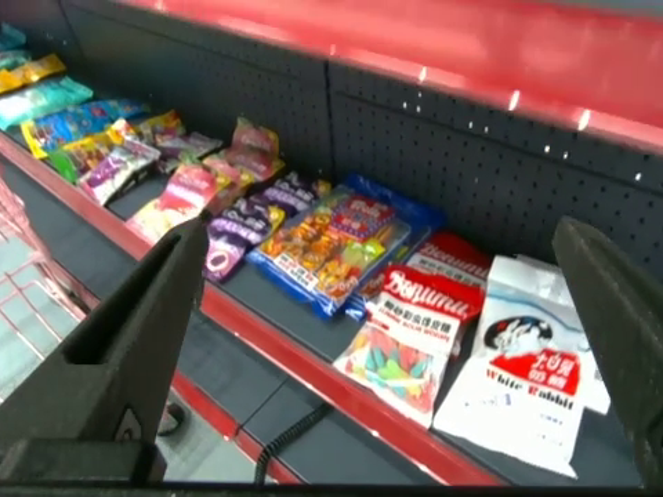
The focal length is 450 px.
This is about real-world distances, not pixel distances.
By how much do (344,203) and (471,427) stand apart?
0.364 meters

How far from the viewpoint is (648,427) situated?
83 millimetres

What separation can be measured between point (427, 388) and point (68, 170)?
0.773 m

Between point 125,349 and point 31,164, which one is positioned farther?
point 31,164

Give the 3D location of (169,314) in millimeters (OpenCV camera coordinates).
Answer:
(-35, 14, 100)

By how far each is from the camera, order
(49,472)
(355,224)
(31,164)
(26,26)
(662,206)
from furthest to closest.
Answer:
(26,26), (31,164), (355,224), (662,206), (49,472)

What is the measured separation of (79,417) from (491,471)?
472 millimetres

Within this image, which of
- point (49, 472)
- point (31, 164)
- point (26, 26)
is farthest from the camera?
point (26, 26)

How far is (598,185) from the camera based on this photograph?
1.694 feet

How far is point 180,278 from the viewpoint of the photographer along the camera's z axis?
0.350 feet

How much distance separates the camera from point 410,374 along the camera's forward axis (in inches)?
19.94

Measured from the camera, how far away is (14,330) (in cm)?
124.2

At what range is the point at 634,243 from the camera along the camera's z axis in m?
0.527

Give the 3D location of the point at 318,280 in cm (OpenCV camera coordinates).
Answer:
(-1.5, 4.3, 59.5)

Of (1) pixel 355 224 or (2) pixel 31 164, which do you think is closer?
(1) pixel 355 224

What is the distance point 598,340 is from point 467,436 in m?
0.410

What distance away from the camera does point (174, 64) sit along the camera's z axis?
3.030 ft

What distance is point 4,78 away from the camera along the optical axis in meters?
1.210

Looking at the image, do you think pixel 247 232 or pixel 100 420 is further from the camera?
pixel 247 232

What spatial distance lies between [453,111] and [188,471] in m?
0.900

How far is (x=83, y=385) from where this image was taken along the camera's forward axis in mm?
74

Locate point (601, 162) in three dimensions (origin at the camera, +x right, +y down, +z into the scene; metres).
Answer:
(0.303, -0.097, 0.500)

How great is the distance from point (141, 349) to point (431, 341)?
0.462 meters
